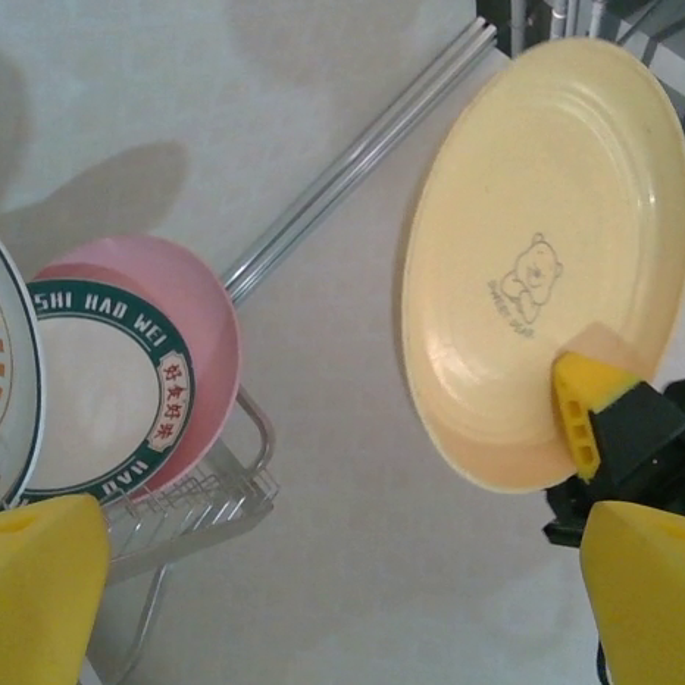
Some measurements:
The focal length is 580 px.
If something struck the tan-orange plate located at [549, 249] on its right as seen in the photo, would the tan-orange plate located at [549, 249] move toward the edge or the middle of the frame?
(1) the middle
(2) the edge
(1) the middle
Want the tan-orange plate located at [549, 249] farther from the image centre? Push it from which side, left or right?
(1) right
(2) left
(2) left
